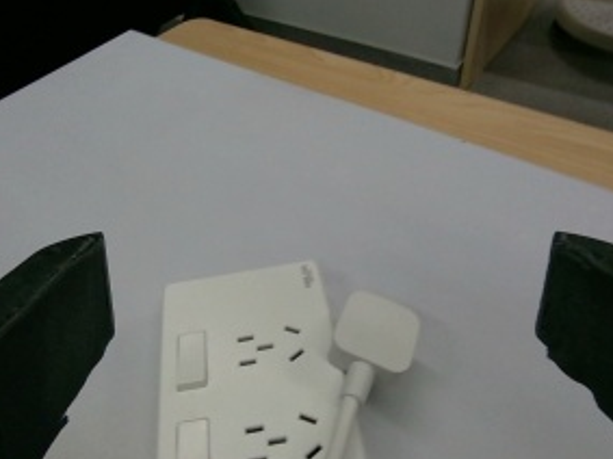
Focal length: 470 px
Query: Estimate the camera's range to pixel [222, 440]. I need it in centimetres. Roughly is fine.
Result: 20 centimetres.
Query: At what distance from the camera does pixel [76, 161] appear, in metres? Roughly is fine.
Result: 0.37 metres.
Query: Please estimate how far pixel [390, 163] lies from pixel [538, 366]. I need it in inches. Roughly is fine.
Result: 7 inches.
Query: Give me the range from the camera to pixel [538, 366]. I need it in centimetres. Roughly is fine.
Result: 24 centimetres.
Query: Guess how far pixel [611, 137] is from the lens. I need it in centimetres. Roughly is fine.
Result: 39 centimetres.
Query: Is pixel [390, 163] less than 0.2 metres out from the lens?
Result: No.
